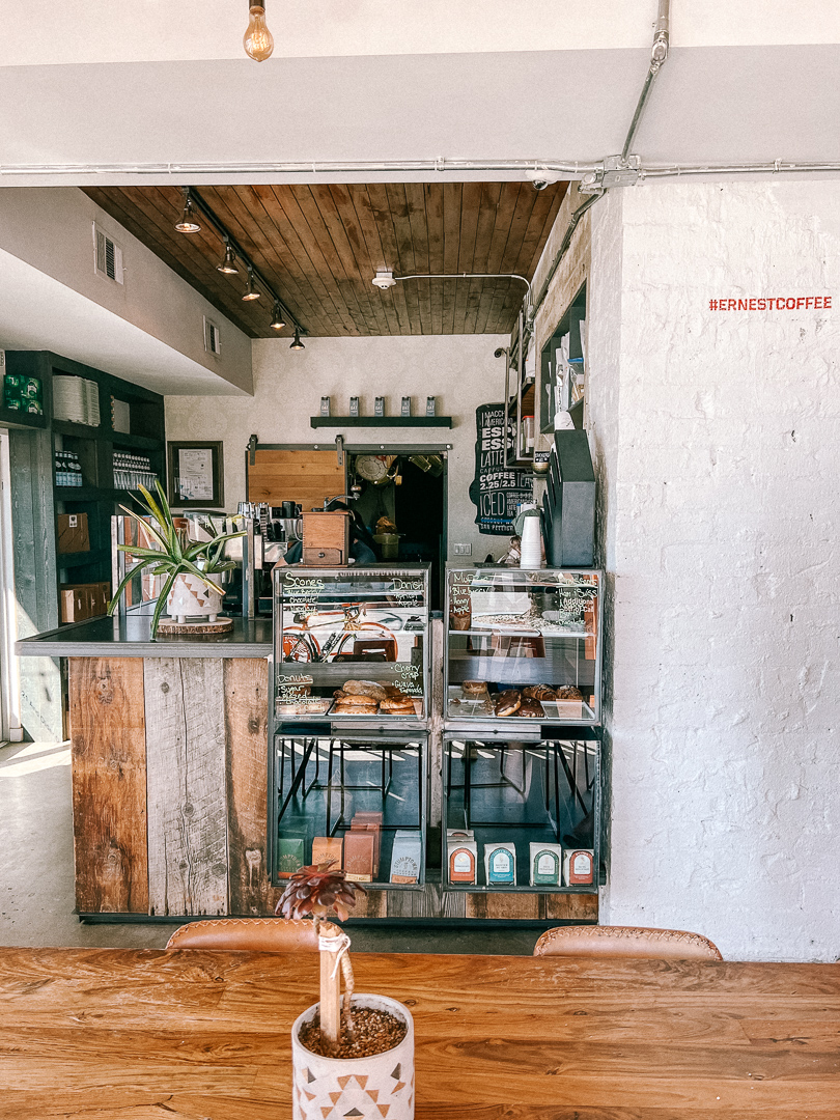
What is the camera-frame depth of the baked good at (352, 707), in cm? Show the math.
Opposite edges: (334, 706), (378, 707)
Actual size across the view ~ 16.0 cm
Apparent size = sqrt((378 - 334)**2 + (707 - 706)**2) = 44 px
Focal length ~ 690 px
Distance from the camera = focal length * actual size / apparent size = 690 * 16.0 / 44 = 250.9 cm
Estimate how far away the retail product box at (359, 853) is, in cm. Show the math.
Opposite edges: (361, 830), (361, 882)
Actual size across the view ~ 19.1 cm
Apparent size = 882 - 830 = 52 px
Distance from the camera = focal length * actual size / apparent size = 690 * 19.1 / 52 = 253.4 cm
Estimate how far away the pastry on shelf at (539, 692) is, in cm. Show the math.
Opposite edges: (521, 693), (556, 692)
Actual size across the view ~ 12.6 cm
Apparent size = sqrt((556 - 521)**2 + (693 - 692)**2) = 35 px
Distance from the camera = focal length * actual size / apparent size = 690 * 12.6 / 35 = 248.4 cm
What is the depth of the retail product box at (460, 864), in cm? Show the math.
Opposite edges: (461, 839), (461, 883)
Actual size across the view ~ 15.8 cm
Apparent size = 883 - 839 = 44 px
Distance from the camera = focal length * actual size / apparent size = 690 * 15.8 / 44 = 247.8 cm
